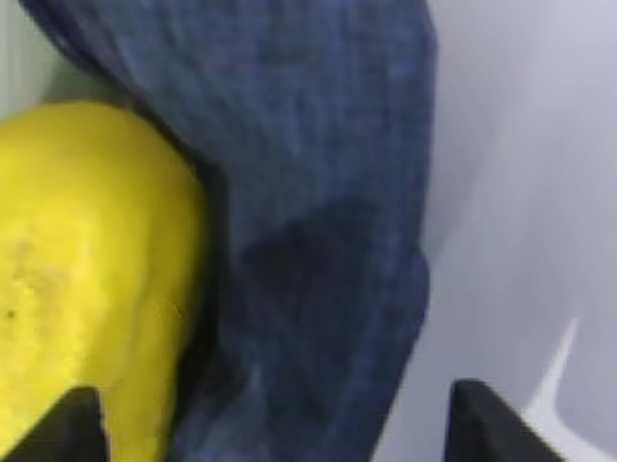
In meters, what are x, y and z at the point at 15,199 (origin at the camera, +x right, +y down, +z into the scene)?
(-0.040, -0.004, 0.124)

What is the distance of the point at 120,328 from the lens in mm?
125

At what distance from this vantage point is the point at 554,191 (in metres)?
0.137

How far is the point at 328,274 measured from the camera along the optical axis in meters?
0.132

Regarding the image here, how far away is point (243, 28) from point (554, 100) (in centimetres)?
4.7

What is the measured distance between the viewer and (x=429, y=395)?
0.526 feet

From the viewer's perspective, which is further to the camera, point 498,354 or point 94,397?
point 498,354

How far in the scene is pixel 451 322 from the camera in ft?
0.509

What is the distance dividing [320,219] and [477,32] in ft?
0.136

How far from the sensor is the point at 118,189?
12.5 cm

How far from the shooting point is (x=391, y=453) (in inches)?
6.69

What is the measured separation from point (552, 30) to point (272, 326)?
2.34 inches

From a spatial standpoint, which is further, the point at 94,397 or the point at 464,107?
the point at 464,107

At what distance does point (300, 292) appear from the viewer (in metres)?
0.134

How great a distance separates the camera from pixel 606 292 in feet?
0.428

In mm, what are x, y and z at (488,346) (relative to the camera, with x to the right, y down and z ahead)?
(29, 19, 149)

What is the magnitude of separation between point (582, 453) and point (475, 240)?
3.6 cm

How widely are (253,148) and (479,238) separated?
0.042 m

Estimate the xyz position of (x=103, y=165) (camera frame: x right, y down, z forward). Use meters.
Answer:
(-0.028, -0.009, 0.126)
